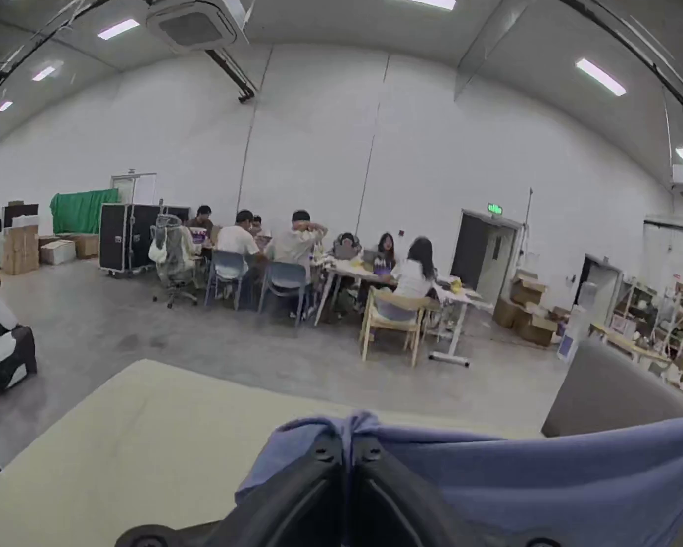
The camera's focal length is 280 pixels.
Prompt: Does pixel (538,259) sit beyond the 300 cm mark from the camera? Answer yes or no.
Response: yes

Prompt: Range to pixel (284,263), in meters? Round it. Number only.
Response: 2.87

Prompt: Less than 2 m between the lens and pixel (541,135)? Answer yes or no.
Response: no

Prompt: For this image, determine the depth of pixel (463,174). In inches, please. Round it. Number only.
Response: 214

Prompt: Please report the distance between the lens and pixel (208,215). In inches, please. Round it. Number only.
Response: 174

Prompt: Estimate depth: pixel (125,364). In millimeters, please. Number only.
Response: 1772

